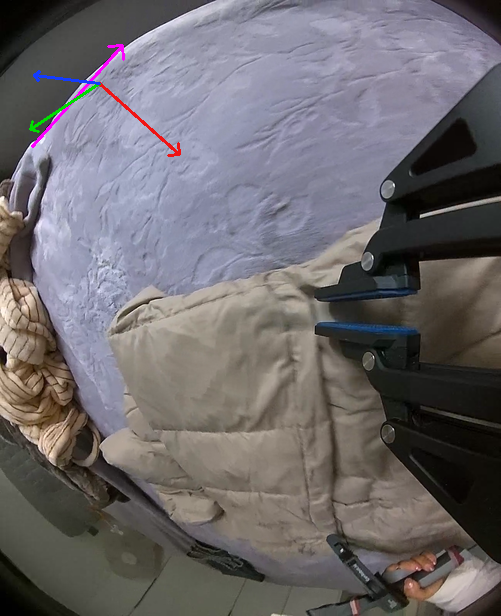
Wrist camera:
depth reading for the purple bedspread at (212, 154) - 14 centimetres
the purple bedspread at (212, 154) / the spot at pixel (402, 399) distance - 17 centimetres
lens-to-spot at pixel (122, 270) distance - 19 centimetres
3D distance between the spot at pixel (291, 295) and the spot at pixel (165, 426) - 16 centimetres
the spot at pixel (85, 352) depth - 27 centimetres
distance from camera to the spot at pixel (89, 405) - 37 centimetres
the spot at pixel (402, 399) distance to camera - 6 centimetres
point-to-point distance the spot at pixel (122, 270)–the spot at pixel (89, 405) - 37 centimetres
